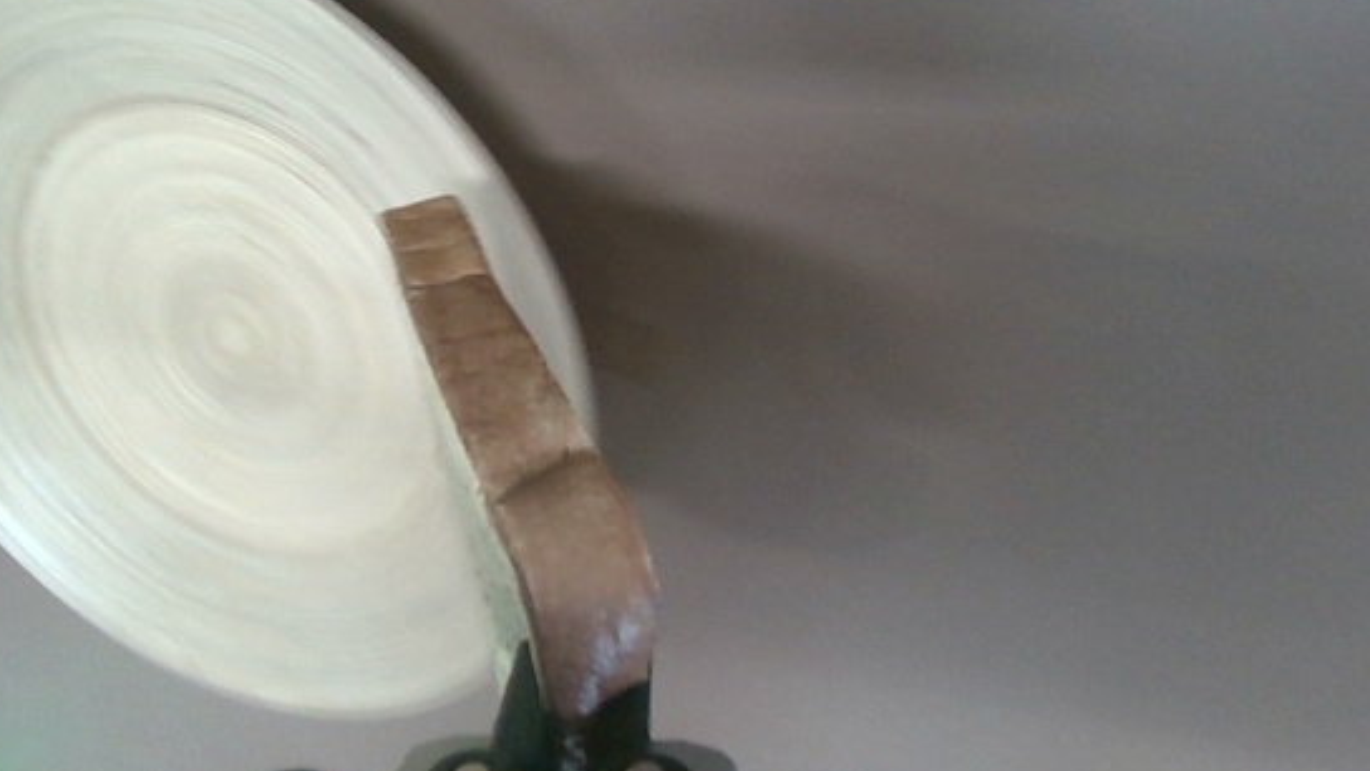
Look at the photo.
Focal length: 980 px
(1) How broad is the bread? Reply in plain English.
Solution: The bread has a width of 18 mm.
